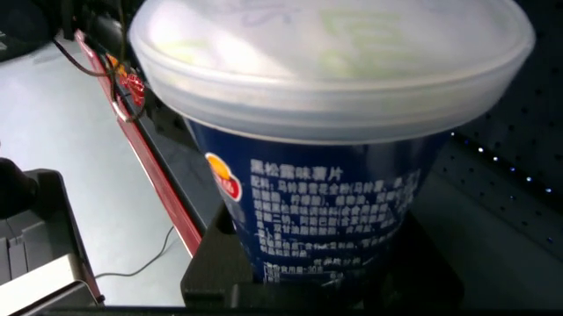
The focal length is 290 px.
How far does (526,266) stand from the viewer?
339 millimetres

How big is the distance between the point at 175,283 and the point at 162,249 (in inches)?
6.61

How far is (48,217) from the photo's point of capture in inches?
18.46

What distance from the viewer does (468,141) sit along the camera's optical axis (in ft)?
1.216

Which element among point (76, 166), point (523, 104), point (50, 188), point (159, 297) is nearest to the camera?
point (523, 104)

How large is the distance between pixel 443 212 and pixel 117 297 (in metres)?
1.295

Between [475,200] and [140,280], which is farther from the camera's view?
[140,280]

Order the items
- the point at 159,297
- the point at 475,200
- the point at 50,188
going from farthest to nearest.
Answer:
the point at 159,297 → the point at 50,188 → the point at 475,200

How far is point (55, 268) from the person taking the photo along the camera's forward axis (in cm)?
41.4

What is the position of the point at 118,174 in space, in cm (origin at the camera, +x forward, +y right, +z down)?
(154.6, -88.0, 8.7)

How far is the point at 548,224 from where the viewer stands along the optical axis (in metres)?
0.331

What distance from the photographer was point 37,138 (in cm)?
175.7

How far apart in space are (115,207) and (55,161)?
0.564 m

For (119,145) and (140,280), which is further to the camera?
(119,145)

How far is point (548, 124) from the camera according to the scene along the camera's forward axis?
11.87 inches

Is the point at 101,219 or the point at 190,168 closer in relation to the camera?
the point at 190,168

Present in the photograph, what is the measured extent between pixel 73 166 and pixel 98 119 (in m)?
0.368

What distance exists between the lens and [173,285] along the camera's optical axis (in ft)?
3.903

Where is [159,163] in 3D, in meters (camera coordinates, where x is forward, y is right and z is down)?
(0.425, -0.180, 0.008)

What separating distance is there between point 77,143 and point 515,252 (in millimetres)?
2032

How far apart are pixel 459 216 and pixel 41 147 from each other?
2.132 m

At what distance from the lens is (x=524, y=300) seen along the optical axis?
324mm

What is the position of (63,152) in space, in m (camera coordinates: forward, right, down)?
(1.669, -1.274, -0.035)
